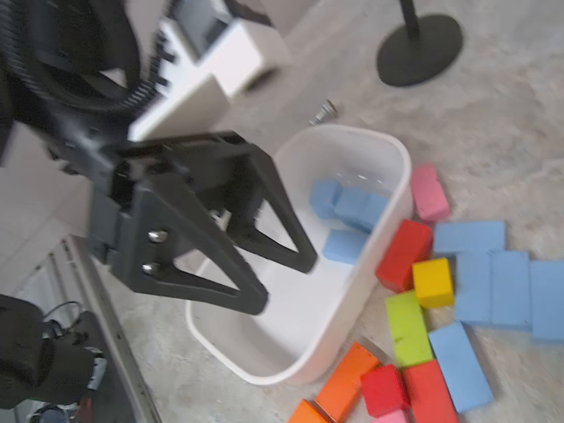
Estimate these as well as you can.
viewer distance to the spot at pixel (237,179) (cm) = 26.2
the spot at pixel (173,44) depth from viewpoint (cm) = 20.6
the tub at (350,212) depth (cm) = 36.7
